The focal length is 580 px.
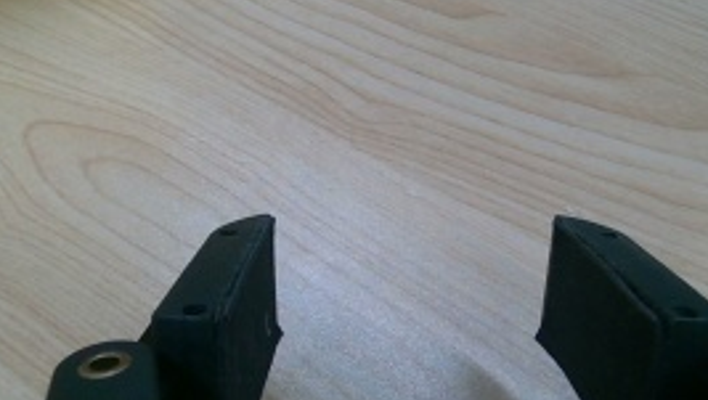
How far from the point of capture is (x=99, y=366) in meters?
0.07

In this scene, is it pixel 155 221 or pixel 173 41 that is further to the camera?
pixel 173 41

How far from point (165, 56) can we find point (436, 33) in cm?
8.6

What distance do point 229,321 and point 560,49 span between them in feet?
0.53

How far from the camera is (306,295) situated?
12.7 centimetres

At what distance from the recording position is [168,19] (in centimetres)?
18.6

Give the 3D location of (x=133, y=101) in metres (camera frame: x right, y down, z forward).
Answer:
(-0.061, -0.027, 0.161)

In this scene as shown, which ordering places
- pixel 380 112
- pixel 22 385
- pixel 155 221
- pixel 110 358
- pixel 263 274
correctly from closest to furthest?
pixel 110 358, pixel 263 274, pixel 22 385, pixel 155 221, pixel 380 112

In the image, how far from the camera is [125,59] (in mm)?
172

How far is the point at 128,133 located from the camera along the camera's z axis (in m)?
0.15

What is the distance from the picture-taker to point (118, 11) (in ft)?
0.61

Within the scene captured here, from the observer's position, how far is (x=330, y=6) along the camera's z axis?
0.646 feet

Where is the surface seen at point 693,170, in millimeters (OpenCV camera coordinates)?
(95, -8, 160)

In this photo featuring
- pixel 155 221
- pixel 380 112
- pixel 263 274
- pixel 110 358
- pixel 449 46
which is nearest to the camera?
pixel 110 358

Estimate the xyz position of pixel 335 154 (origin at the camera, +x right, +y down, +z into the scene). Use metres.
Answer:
(-0.005, -0.012, 0.154)

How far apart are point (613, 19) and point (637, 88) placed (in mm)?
38

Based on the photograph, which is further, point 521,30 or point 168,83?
point 521,30

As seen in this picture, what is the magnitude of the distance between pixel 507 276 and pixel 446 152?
0.133 ft

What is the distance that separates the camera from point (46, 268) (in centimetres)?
12.7

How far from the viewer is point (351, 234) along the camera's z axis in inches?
5.42

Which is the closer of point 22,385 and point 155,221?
point 22,385

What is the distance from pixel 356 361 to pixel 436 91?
0.09m

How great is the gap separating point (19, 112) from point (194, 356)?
121 mm
